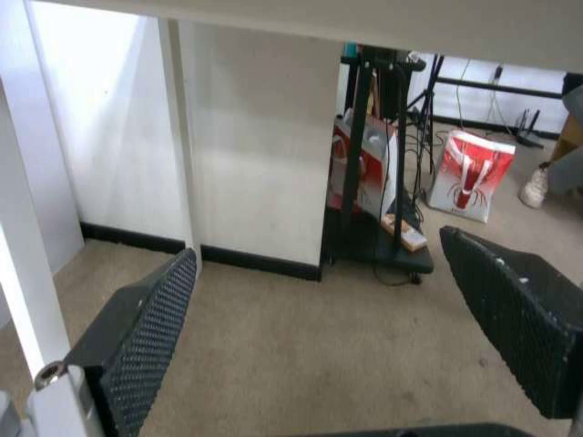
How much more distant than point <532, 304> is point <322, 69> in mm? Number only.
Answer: 724
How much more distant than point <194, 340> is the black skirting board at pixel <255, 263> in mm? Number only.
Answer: 219
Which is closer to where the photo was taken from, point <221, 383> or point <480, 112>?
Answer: point <221, 383>
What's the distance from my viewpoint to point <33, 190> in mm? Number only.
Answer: 857
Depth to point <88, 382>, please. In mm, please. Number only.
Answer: 69
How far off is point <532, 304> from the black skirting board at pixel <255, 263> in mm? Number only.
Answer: 1009
